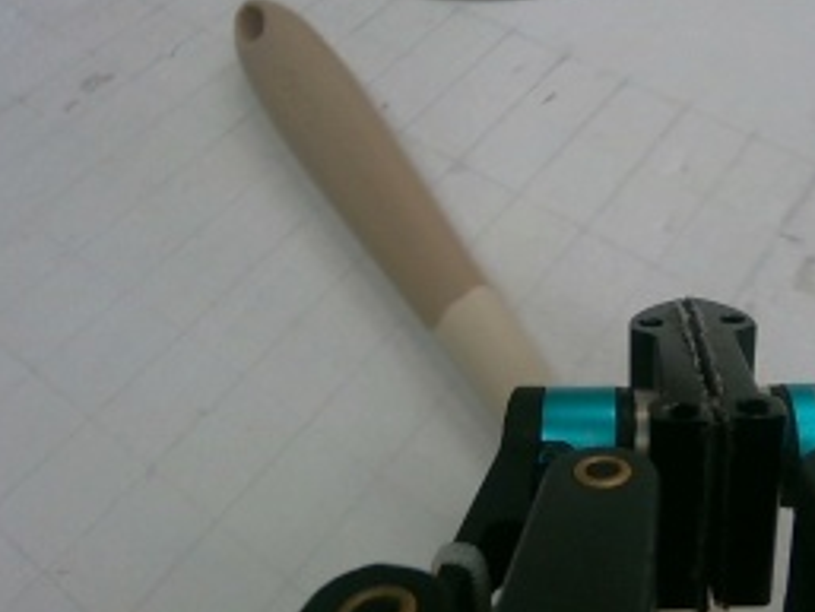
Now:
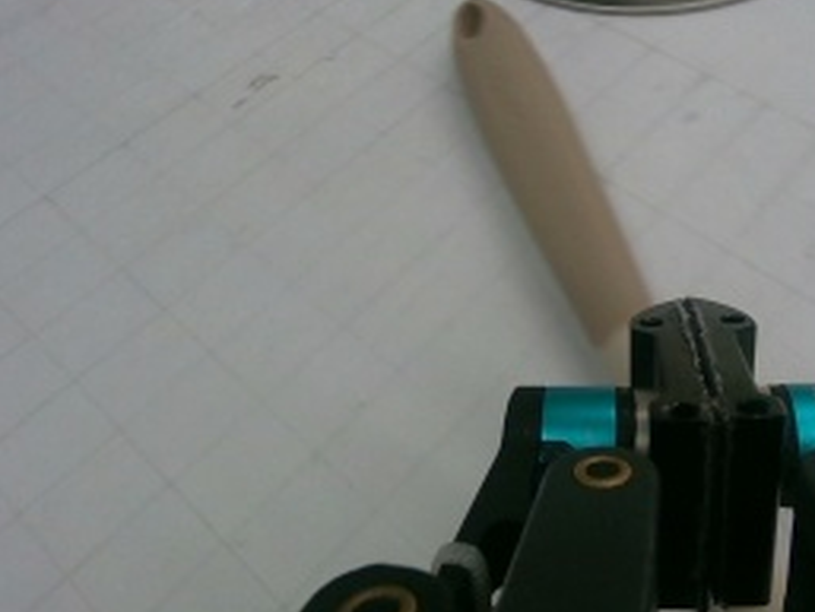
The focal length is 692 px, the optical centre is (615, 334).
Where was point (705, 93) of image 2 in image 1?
[565, 73]
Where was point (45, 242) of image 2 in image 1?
out of view
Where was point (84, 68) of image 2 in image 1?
out of view
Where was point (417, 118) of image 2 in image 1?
[265, 113]
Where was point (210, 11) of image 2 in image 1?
[38, 9]
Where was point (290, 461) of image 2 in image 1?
[122, 478]
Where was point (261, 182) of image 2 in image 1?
[95, 187]
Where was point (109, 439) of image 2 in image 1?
out of view
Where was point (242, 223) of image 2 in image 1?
[73, 231]
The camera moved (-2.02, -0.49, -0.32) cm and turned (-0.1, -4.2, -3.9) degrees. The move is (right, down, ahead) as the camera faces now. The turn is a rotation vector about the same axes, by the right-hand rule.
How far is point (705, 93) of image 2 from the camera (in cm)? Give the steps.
Match in image 1: (565, 73)
Lens distortion: small
Corrected for the turn = (565, 73) rotated by (0.1, 4.2, 3.9) degrees = (634, 71)
Disparity in x = 634 − 705 = -71 px
Pixels from centre = 634 − 615 = 19 px
Depth = (focal length × move right − pixels from centre × move ahead) / disparity = (692 × (-2.02) − 19 × (-0.32)) / (-71) = (-1397.84 − (-6.08)) / (-71) = -1391.76 / (-71) = 19.6 cm
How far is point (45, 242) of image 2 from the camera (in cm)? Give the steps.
Match in image 1: out of view, so can't triangulate
Depth by eye ≈ 17.7 cm
